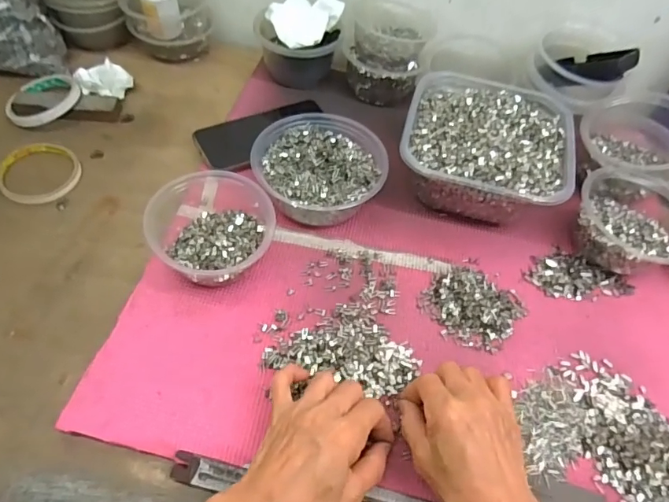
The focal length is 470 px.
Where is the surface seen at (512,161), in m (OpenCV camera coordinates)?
(0.180, -0.090, 0.476)

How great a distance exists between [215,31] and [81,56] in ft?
0.606

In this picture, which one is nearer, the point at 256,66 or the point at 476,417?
the point at 476,417

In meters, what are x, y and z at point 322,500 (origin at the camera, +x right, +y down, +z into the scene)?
(-0.008, 0.158, 0.298)

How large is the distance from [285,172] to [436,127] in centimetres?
17.0

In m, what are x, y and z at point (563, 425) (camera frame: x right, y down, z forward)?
(0.190, 0.144, 0.389)

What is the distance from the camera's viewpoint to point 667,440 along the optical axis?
1.266 ft

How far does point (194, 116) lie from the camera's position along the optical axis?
60.2 centimetres

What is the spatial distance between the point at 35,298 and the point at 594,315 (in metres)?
0.532

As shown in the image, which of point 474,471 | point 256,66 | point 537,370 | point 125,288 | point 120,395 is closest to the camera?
point 474,471

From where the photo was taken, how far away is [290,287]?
453 millimetres

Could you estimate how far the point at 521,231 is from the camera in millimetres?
517

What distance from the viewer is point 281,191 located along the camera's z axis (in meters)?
0.461

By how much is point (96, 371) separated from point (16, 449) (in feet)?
0.249

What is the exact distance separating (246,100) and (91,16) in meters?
0.238

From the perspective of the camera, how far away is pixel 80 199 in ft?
1.668

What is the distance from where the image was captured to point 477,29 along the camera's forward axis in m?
0.621

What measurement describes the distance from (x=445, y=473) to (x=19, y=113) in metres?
0.606

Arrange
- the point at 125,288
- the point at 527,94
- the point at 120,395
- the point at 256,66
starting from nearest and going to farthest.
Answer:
the point at 120,395
the point at 125,288
the point at 527,94
the point at 256,66

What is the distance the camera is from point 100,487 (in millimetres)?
357

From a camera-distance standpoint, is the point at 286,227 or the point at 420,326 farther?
the point at 286,227

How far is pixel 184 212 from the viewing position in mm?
497

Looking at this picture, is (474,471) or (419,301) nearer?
(474,471)
